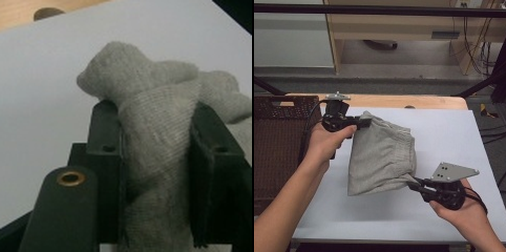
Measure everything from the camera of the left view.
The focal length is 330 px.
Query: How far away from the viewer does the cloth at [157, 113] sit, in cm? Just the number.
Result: 9
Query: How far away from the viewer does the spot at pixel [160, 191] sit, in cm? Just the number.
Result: 9
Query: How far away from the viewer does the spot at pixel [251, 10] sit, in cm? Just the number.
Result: 111
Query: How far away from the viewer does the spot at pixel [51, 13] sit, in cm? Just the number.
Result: 43
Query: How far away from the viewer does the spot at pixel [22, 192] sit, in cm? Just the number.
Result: 27
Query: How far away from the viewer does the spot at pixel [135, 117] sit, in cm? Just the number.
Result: 9
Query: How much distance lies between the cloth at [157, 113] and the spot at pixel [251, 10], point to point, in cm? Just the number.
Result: 116
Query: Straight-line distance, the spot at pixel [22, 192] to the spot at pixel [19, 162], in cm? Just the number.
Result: 3
